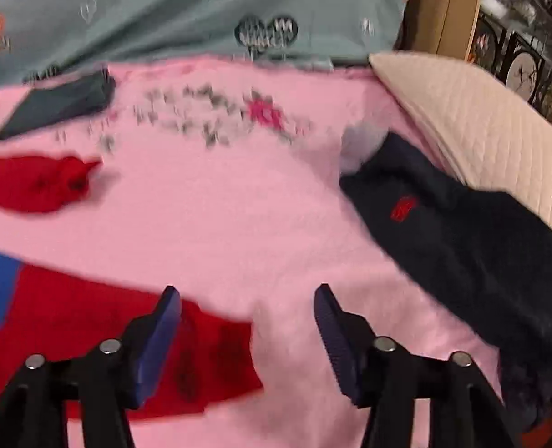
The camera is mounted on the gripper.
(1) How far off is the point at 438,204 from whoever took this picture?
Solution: About 11.8in.
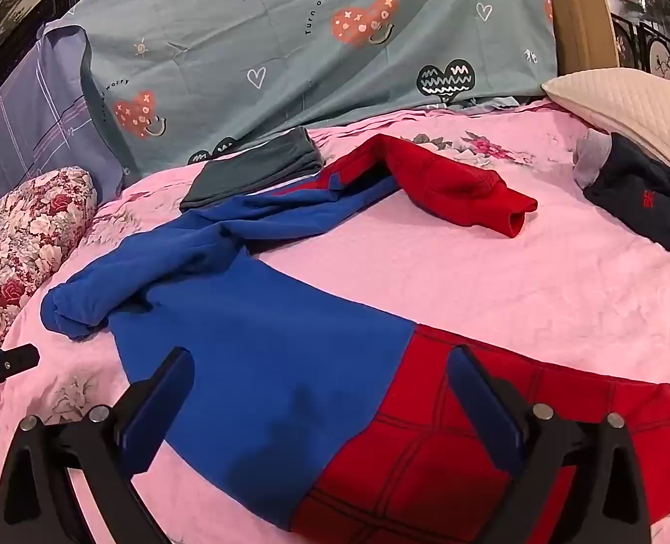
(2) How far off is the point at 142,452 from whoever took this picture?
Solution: About 2.4in.
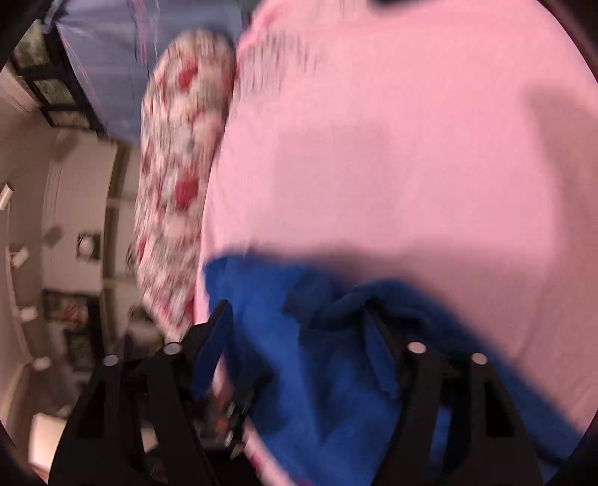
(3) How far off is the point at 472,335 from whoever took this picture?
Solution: About 3.1in.
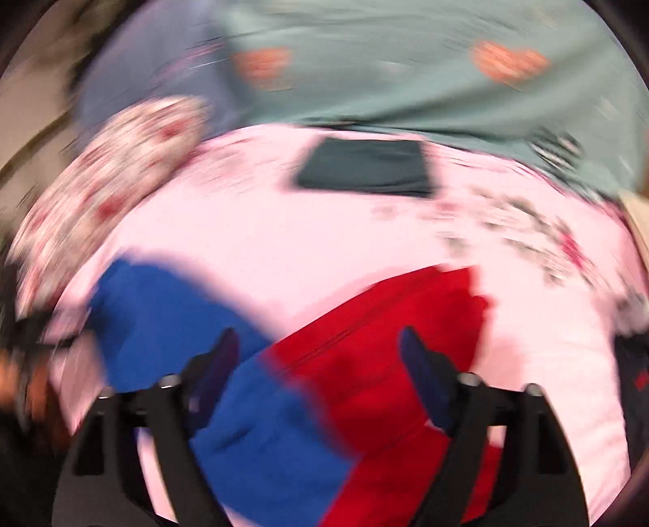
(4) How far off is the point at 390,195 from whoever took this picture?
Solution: About 14.3in.
